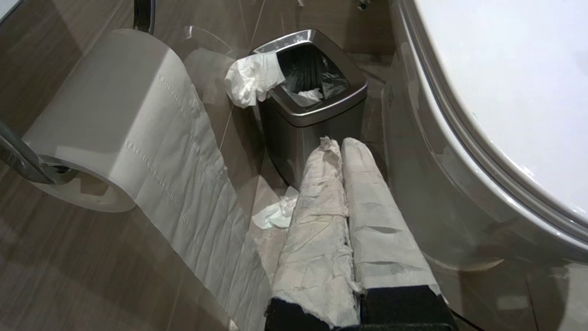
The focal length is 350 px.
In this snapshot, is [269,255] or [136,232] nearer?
[136,232]

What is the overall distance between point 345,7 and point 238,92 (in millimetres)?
592

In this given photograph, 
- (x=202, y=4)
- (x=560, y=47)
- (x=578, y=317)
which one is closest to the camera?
(x=560, y=47)

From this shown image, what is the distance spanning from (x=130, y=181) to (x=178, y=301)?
34.6cm

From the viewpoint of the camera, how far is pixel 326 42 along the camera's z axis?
2.474 ft

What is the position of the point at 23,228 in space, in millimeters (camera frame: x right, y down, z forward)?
(-180, 42, 239)

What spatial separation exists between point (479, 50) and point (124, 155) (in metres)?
0.44

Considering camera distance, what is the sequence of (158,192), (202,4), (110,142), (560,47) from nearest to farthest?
(110,142) → (158,192) → (560,47) → (202,4)

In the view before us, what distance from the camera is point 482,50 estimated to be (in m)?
0.44

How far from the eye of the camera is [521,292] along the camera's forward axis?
0.71m

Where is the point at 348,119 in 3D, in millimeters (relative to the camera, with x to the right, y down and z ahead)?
(111, -91, 703)

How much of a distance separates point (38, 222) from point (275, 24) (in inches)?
36.52

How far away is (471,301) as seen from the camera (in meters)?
0.70

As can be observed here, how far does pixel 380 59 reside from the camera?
1163 millimetres

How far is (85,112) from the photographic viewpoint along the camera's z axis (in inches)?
7.56

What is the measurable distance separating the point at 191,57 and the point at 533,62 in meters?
0.45

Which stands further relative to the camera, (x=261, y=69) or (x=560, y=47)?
(x=261, y=69)

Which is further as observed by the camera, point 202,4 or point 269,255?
point 269,255

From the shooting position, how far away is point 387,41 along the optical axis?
113.0cm

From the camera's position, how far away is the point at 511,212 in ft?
1.20

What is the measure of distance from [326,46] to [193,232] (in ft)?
1.90

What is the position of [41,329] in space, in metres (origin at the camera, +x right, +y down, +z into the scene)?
(-0.184, 0.120, 0.259)

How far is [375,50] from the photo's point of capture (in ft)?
3.85
